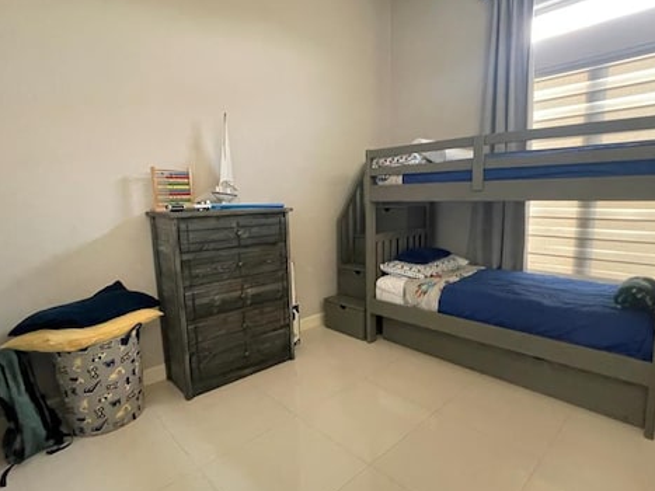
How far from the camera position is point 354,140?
3499 millimetres

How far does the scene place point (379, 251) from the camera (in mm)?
2981

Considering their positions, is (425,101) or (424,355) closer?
(424,355)

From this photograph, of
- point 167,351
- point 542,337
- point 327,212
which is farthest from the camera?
point 327,212

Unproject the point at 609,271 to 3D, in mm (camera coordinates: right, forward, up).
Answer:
(2081, 2518, -192)

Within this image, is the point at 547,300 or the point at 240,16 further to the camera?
the point at 240,16

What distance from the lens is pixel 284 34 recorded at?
2.90m

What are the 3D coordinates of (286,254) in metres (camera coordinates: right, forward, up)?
(-0.28, 2.61, -0.07)

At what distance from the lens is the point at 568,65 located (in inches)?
101

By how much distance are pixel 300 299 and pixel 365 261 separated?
666 mm

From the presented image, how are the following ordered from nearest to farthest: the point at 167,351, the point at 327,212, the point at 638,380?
the point at 638,380 < the point at 167,351 < the point at 327,212

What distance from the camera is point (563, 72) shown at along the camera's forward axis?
2.60m

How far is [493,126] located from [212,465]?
2916mm

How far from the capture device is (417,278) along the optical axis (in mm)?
2745

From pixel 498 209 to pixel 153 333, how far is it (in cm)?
271

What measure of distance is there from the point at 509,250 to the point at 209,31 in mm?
2739

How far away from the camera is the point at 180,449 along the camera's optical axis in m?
1.83

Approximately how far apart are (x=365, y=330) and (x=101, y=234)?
6.43 ft

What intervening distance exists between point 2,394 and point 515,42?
378cm

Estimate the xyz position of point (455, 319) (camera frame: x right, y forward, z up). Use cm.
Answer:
(87, 238, -50)

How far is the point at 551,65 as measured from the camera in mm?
2631

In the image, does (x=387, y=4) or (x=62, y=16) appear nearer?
(x=62, y=16)

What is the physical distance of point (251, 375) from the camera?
2.51 metres
